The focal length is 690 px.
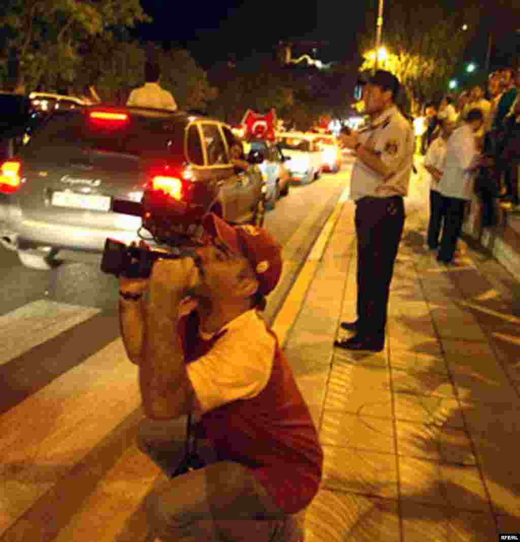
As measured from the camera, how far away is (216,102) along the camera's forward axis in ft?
137

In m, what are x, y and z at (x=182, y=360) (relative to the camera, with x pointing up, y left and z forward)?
(-0.27, 0.23, 2.08)

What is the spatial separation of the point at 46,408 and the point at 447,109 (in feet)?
35.8

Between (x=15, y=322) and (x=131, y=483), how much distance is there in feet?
8.55

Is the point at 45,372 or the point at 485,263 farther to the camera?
the point at 485,263

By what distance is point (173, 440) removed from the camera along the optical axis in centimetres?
265

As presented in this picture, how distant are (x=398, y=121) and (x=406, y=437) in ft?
7.05

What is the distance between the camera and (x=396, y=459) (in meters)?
3.73

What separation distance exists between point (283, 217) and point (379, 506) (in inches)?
404

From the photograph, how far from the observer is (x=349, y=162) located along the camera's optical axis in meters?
36.1

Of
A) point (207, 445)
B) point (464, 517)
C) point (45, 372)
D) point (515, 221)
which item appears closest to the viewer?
point (207, 445)

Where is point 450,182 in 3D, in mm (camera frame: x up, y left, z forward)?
(1054, -2268, 8242)

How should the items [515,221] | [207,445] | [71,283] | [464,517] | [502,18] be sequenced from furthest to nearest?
[502,18]
[515,221]
[71,283]
[464,517]
[207,445]

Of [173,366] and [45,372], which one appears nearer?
[173,366]

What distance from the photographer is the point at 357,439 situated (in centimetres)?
393

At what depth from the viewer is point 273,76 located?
4491 centimetres

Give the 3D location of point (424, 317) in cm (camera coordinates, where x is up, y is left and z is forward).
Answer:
(-42, -151, 634)

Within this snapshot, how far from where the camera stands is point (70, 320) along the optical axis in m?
5.77

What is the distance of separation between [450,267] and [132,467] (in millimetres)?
5815

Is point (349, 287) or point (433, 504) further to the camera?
point (349, 287)

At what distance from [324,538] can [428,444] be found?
1125 millimetres

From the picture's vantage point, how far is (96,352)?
5117 millimetres

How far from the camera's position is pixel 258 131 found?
737 inches
